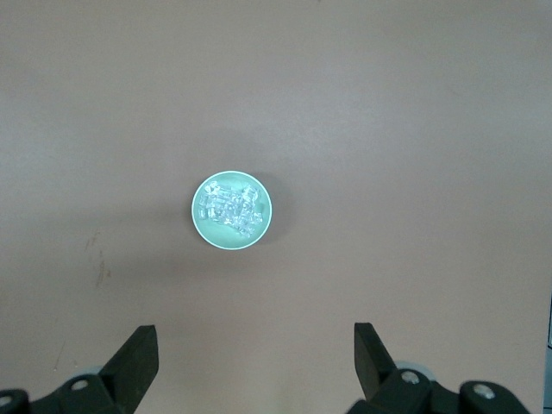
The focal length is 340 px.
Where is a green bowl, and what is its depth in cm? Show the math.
Position in the image: (225, 237)
Edges: (191, 210), (271, 210)
Size in pixels = 271 − 191 = 80 px
Physical size ≈ 13.6 cm
Depth = focal length × physical size / size in pixels = 340 × 13.6 / 80 = 57.8 cm
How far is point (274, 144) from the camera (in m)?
0.603
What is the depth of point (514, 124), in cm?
62.8
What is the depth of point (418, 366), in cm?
68.3
